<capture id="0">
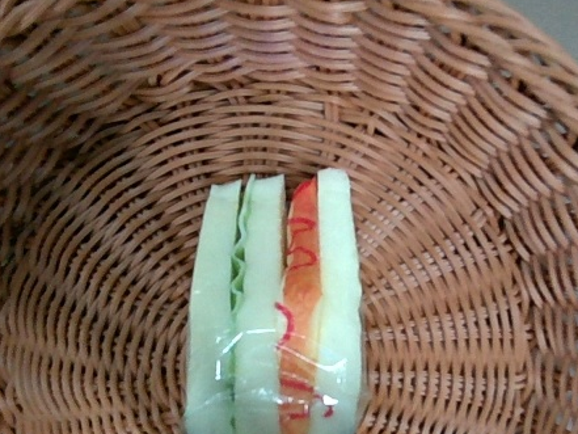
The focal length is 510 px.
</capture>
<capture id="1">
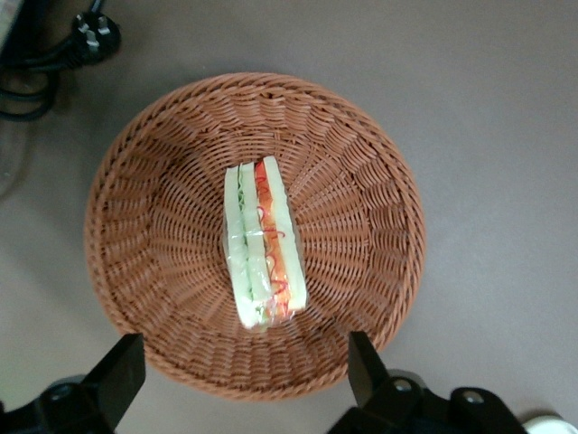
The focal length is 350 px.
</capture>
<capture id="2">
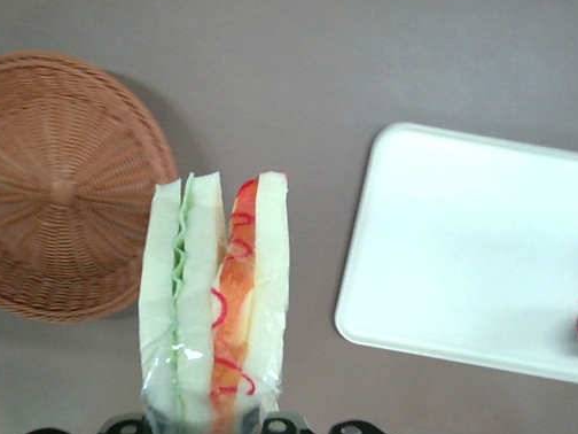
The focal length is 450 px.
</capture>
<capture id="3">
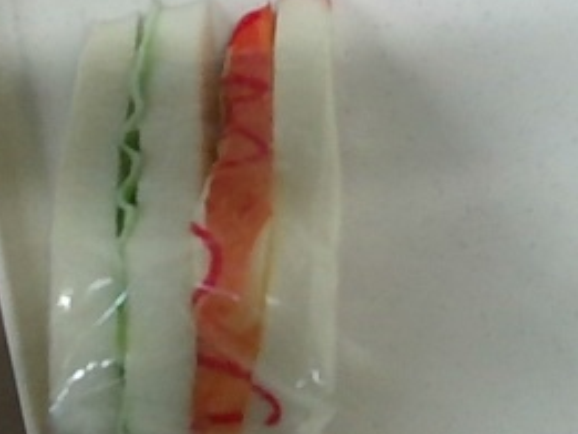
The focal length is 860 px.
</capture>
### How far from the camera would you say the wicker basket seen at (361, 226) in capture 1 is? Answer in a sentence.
The wicker basket seen at (361, 226) in capture 1 sits 33.7 cm from the camera.

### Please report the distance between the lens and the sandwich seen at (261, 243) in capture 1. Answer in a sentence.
The camera sees the sandwich seen at (261, 243) in capture 1 at a depth of 25.5 cm.

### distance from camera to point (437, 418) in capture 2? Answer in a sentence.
The depth of point (437, 418) in capture 2 is 57.8 cm.

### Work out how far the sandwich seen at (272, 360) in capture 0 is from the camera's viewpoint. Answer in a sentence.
Judging by eye, the sandwich seen at (272, 360) in capture 0 is 13.0 cm from the camera.

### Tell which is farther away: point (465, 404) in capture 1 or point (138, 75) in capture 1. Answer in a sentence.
When point (465, 404) in capture 1 and point (138, 75) in capture 1 are compared by camera distance, the farther is point (138, 75) in capture 1.

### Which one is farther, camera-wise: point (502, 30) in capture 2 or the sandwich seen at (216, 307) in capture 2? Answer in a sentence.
For point (502, 30) in capture 2 versus the sandwich seen at (216, 307) in capture 2, the deeper object is point (502, 30) in capture 2.

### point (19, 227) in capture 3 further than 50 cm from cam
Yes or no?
no

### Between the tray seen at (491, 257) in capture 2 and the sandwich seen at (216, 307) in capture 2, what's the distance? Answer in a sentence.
The 3D distance between the tray seen at (491, 257) in capture 2 and the sandwich seen at (216, 307) in capture 2 comes to 47.9 cm.

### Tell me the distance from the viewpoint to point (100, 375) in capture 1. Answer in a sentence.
Relative to the camera, point (100, 375) in capture 1 sits at a depth of 11.2 cm.

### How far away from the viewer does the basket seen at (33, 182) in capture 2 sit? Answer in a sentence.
Seen from the camera, the basket seen at (33, 182) in capture 2 lies at a depth of 50.5 cm.

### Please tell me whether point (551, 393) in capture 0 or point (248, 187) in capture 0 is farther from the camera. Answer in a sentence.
For point (551, 393) in capture 0 versus point (248, 187) in capture 0, the deeper object is point (551, 393) in capture 0.

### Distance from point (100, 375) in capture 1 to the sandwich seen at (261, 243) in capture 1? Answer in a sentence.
From the sandwich seen at (261, 243) in capture 1 to point (100, 375) in capture 1 it is 15.3 cm.

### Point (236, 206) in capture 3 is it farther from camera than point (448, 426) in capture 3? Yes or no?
no

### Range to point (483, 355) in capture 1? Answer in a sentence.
Relative to the camera, point (483, 355) in capture 1 sits at a depth of 37.4 cm.

